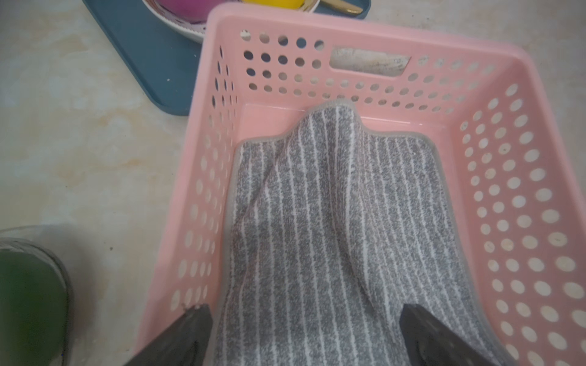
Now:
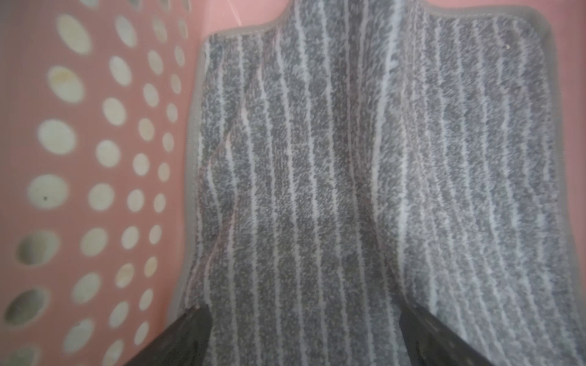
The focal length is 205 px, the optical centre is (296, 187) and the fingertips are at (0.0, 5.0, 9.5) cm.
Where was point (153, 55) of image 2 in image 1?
[214, 151]
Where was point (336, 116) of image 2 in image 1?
[322, 192]
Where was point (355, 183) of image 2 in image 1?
[336, 232]
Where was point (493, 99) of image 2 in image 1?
[410, 182]
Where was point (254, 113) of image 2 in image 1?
[273, 190]
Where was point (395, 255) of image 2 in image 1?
[363, 274]
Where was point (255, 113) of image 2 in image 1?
[273, 190]
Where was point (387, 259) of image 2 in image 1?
[359, 279]
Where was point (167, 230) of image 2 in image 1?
[213, 267]
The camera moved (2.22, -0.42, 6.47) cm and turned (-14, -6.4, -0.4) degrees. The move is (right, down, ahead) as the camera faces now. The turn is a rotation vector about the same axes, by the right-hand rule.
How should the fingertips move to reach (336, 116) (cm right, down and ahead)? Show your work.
Same point in image 1: (322, 192)
Lens distortion: small, but non-square pixels can throw off triangulation
Estimated depth: about 11.1 cm
Right of the camera: about 2.2 cm
Down from the camera: about -3.6 cm
Offset = (right, down, depth) - fingertips = (2.2, -3.6, 11.1) - (0.0, 5.0, 9.5) = (2.2, -8.6, 1.6) cm
Between the fingers? no
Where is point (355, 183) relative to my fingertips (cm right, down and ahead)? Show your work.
Same point in image 1: (336, 232)
Lens distortion: small
With the camera's turn undone = (336, 232) rotated by (14, 6.4, 0.4) degrees = (359, 182)
Disparity in x = 359 - 355 = 4 px, too small to triangulate
Estimated depth: about 11.1 cm
Right of the camera = (x - centre x) * depth / focal length = (355 - 296) * 11.1 / 205 = 3.2 cm
Down from the camera = (y - centre y) * depth / focal length = (183 - 187) * 11.1 / 205 = -0.2 cm
Offset = (right, down, depth) - fingertips = (3.2, -0.2, 11.1) - (0.0, 5.0, 9.5) = (3.2, -5.2, 1.6) cm
Between the fingers? no
